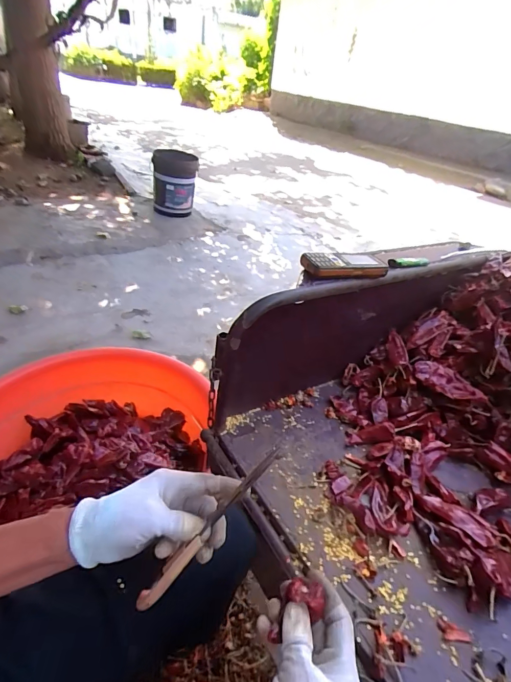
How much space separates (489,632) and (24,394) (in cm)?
100.4

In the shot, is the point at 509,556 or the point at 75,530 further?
the point at 509,556

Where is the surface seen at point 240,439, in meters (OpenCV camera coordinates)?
(-0.022, 0.151, 0.577)

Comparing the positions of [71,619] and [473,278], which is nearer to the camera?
[71,619]

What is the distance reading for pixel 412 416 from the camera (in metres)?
0.625

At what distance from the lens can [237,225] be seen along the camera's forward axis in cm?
261.3

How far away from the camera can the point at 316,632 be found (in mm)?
336

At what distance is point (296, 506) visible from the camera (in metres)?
0.499

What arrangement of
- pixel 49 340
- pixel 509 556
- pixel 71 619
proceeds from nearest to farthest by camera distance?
1. pixel 71 619
2. pixel 509 556
3. pixel 49 340

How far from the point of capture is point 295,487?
523 millimetres

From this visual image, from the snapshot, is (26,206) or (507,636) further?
(26,206)

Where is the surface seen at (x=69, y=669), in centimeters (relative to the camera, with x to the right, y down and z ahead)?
(-18.8, 33.3, 38.2)

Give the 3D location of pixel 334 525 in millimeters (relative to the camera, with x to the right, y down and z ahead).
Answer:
(101, 234, 480)

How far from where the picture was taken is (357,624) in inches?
15.50

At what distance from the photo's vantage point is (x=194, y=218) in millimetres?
2570

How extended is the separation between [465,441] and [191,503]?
46.9 centimetres

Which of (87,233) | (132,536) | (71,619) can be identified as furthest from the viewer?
(87,233)

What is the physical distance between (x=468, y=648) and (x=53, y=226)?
2.254 m

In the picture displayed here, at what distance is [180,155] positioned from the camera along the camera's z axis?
242.3cm

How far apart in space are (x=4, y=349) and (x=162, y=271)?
85.9cm

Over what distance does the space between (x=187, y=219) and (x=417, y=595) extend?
2466mm

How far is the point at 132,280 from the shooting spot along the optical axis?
1809 mm

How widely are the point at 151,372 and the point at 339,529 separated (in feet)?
2.319
